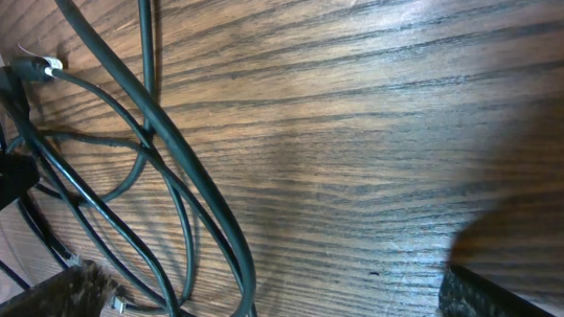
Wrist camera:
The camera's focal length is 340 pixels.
**Question:** camera to the point at 363,294 distance pls
(Unit: cm) Just the number.
**Answer:** 11.9

**Question:** Of the point at 1,13 and the point at 262,217, is the latter farther from the camera? True or false?
**Answer:** false

**Question:** From this vantage point, how far off is the point at 117,22 (cm)? Just the number.
**Answer:** 13.7

**Question:** For this image, determine the depth of the point at 397,68. (Unit: cm) Just the number.
**Answer:** 9.0

**Question:** The point at 215,222 is how far from the camera (cm)? Just the number.
**Answer:** 14.4

